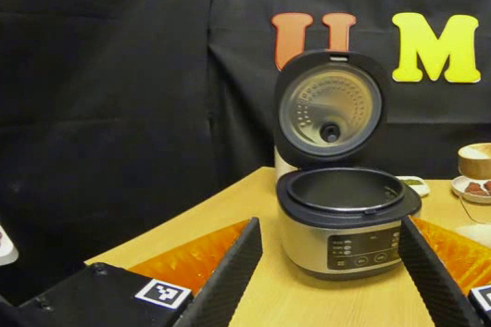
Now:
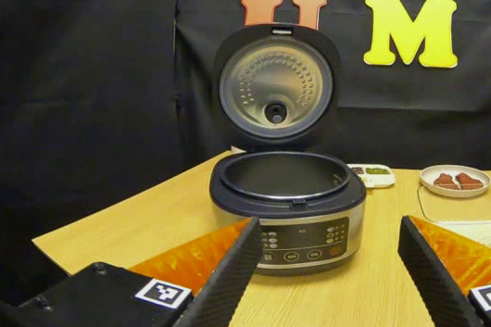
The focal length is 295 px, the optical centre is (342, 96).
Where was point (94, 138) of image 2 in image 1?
[130, 155]
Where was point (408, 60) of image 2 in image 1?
[434, 76]
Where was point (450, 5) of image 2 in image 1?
[472, 22]
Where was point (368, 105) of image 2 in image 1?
[399, 120]
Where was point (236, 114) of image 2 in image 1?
[293, 135]
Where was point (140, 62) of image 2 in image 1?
[174, 80]
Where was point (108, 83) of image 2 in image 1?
[143, 101]
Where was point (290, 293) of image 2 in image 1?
[356, 294]
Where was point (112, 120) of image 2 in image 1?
[147, 138]
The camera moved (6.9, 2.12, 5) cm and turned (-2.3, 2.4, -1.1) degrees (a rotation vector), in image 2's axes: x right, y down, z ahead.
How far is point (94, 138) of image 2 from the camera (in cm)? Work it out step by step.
In image 1: (130, 155)
Lens distortion: too large to triangulate
Depth by eye ≈ 69.1 cm
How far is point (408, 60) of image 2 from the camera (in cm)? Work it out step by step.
In image 1: (434, 76)
Lens distortion: too large to triangulate
Depth by eye ≈ 98.4 cm
